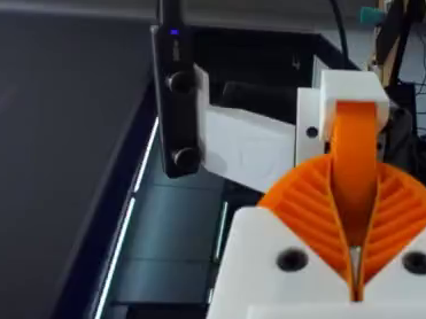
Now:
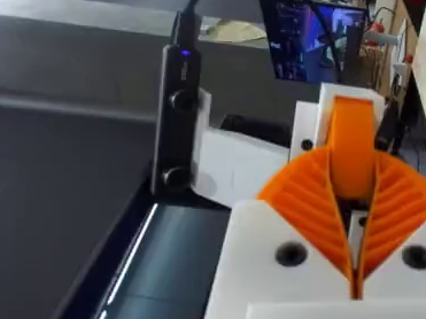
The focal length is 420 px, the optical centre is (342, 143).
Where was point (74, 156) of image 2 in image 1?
[76, 64]
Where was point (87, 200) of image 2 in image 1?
[100, 107]
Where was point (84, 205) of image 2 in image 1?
[97, 113]
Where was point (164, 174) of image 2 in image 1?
[174, 156]
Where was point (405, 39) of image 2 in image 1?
out of view
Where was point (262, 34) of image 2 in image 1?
out of view
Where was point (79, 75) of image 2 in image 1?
out of view
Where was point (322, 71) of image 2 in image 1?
out of view
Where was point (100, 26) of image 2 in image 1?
out of view
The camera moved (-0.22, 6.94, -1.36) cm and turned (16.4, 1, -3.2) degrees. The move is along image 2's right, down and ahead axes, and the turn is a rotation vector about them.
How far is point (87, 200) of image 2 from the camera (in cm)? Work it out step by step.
Match in image 1: (100, 107)
Lens distortion: small
Without the rotation = (100, 107) rotated by (-16.4, -1, 3.2) degrees = (86, 214)
Shift in y = 214 - 200 = 14 px
Pixels from centre = 214 - 143 = 71 px
Depth = (focal length * move down - pixels from centre * move ahead) / shift = (420 * 6.94 - 71 * (-1.36)) / 14 = (2914.8 - (-96.56)) / 14 = 3011.36 / 14 = 215.1 cm
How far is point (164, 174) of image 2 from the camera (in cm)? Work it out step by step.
Match in image 1: (174, 156)
Lens distortion: small
Without the rotation = (174, 156) rotated by (-16.4, -1, 3.2) degrees = (153, 271)
Shift in y = 271 - 174 = 97 px
Pixels from centre = 271 - 143 = 128 px
Depth = (focal length * move down - pixels from centre * move ahead) / shift = (420 * 6.94 - 128 * (-1.36)) / 97 = (2914.8 - (-174.08)) / 97 = 3088.88 / 97 = 31.8 cm
